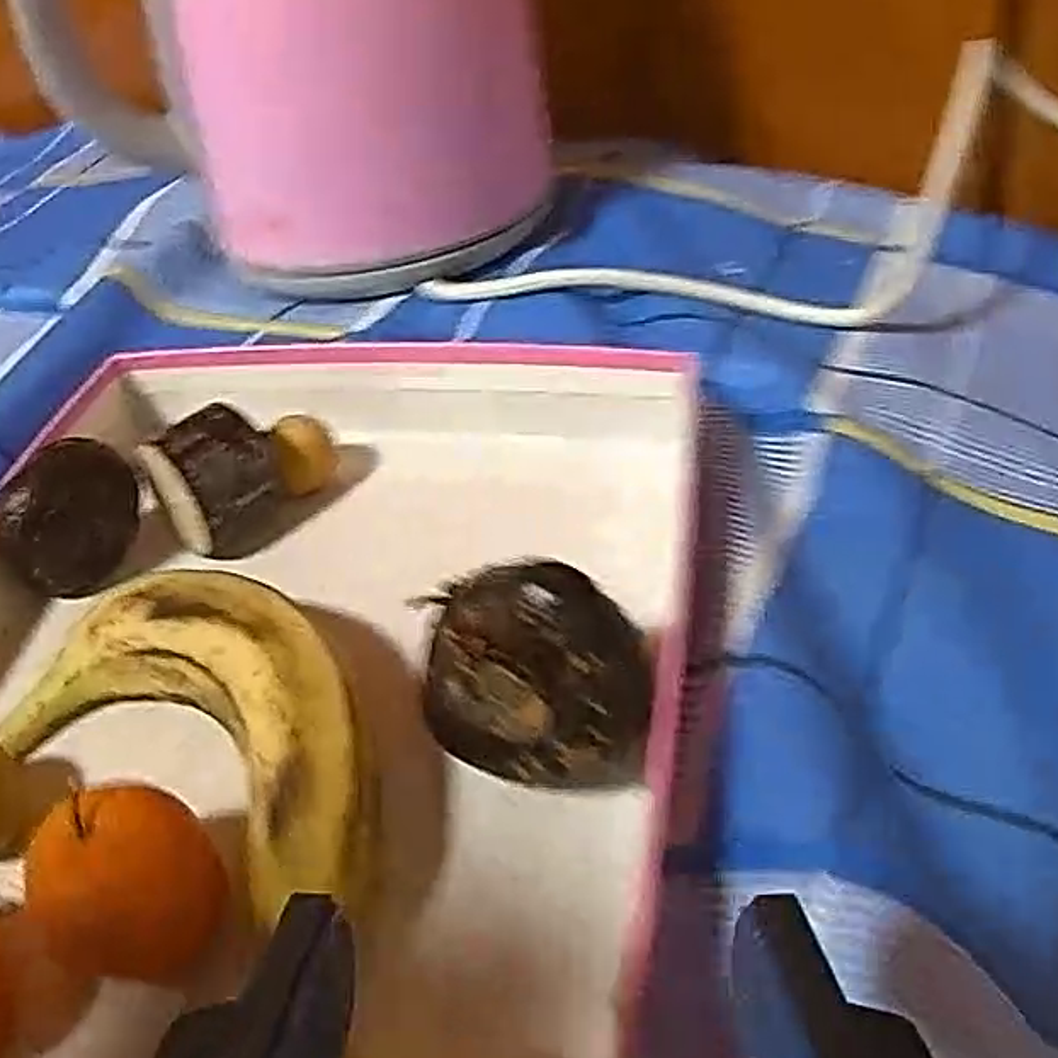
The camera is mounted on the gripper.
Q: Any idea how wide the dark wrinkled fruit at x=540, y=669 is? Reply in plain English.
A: Approximately 1.8 in.
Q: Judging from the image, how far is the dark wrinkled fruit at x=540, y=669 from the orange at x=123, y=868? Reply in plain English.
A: About 3.4 in apart.
